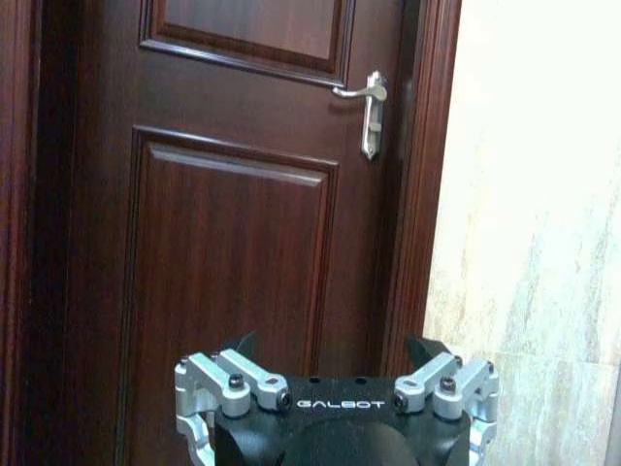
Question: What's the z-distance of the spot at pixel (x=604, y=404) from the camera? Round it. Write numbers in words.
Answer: seventy-one centimetres

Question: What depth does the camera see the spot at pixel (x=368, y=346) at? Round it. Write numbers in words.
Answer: seventy-three centimetres

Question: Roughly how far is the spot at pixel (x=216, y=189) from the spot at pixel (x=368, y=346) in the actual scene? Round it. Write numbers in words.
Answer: forty-three centimetres

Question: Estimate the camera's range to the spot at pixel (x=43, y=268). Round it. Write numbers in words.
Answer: sixty centimetres

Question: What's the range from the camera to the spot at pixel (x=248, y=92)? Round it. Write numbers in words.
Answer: sixty-nine centimetres

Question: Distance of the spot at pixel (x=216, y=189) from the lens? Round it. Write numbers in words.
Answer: sixty-nine centimetres

